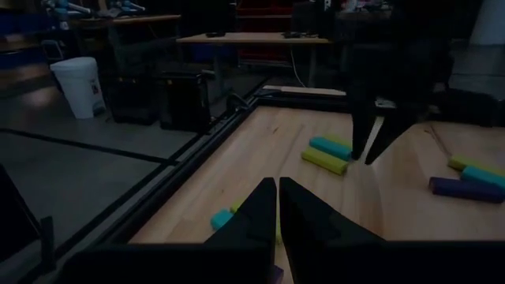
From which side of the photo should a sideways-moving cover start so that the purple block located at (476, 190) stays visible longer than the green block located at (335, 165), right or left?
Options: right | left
left

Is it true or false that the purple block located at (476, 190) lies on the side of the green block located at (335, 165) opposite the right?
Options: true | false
false

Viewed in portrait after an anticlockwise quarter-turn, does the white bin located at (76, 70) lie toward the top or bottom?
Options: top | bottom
bottom

